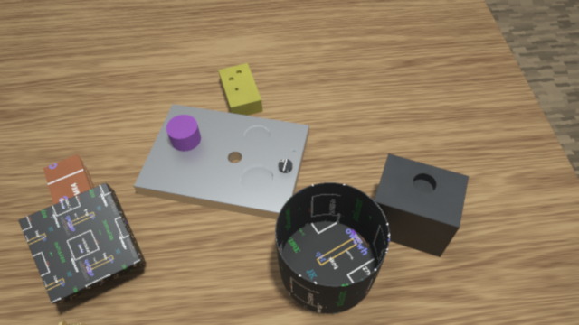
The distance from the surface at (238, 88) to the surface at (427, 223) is 32.7 centimeters.
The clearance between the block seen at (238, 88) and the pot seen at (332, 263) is 19.4 centimeters.
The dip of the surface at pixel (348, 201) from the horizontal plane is 90°.
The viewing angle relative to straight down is 34°.
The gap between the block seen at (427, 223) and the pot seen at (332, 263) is 0.6 centimeters.
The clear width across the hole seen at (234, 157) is 1.9 centimeters.
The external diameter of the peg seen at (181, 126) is 4.0 centimeters.
